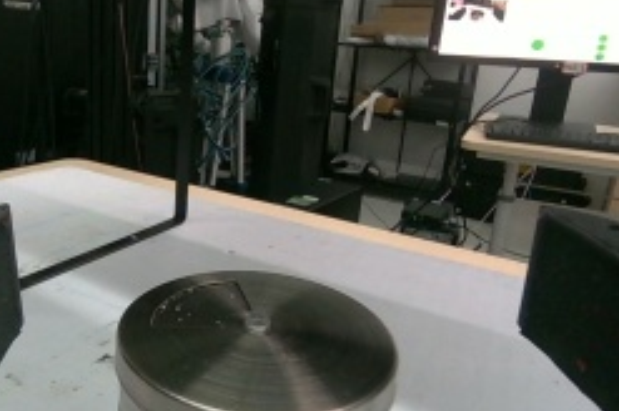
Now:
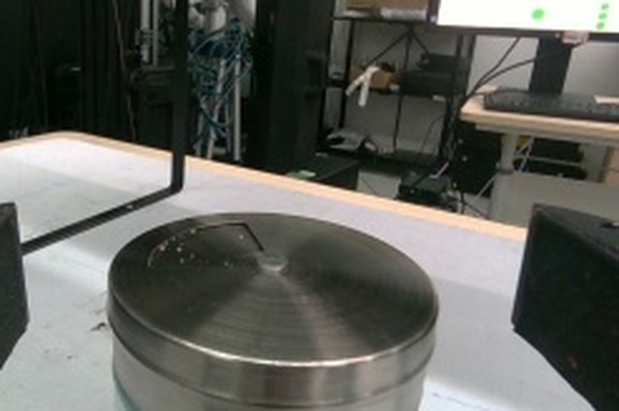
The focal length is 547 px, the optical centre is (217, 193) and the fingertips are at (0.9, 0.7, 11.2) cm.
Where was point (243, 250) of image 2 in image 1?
[232, 309]
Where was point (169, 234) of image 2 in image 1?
[170, 292]
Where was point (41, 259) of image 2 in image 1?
[48, 289]
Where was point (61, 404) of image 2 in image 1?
out of view
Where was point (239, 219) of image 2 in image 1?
[231, 277]
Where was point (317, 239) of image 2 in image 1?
[297, 299]
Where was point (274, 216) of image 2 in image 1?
[262, 274]
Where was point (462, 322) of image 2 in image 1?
[452, 356]
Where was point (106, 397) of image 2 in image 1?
out of view
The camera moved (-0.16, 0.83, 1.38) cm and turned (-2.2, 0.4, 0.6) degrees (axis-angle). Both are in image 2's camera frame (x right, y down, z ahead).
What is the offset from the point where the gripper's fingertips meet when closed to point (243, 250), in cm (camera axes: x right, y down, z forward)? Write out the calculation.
Match in image 1: (232, 309)
Lens distortion: small
Corrected for the turn = (232, 309) rotated by (2.2, -0.4, -0.6) degrees = (229, 287)
Shift in y = 287 − 250 = 37 px
Pixels from centre = 287 − 193 = 94 px
Depth = (focal length × move down − pixels from centre × move ahead) / shift = (547 × 0.83 − 94 × 1.38) / 37 = (454.01 − 129.72) / 37 = 324.29 / 37 = 8.8 cm
Right of the camera = (x − centre x) × depth / focal length = (243 − 217) × 8.8 / 547 = 0.4 cm
Down from the camera = (y − centre y) × depth / focal length = (250 − 193) × 8.8 / 547 = 0.9 cm
From the fingertips = (right, down, depth) − fingertips = (0.4, 0.9, 8.8) − (0.9, 0.7, 11.2) = (-0.5, 0.2, -2.4) cm
Between the fingers? yes
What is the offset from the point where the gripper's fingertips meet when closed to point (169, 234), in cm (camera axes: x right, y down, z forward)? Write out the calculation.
Match in image 1: (170, 292)
Lens distortion: small
Corrected for the turn = (170, 292) rotated by (2.2, -0.4, -0.6) degrees = (167, 271)
Shift in y = 271 − 234 = 37 px
Pixels from centre = 271 − 193 = 78 px
Depth = (focal length × move down − pixels from centre × move ahead) / shift = (547 × 0.83 − 78 × 1.38) / 37 = (454.01 − 107.64) / 37 = 346.37 / 37 = 9.4 cm
Right of the camera = (x − centre x) × depth / focal length = (169 − 217) × 9.4 / 547 = -0.8 cm
Down from the camera = (y − centre y) × depth / focal length = (234 − 193) × 9.4 / 547 = 0.7 cm
From the fingertips = (right, down, depth) − fingertips = (-0.8, 0.7, 9.4) − (0.9, 0.7, 11.2) = (-1.7, 0.0, -1.8) cm
Between the fingers? yes
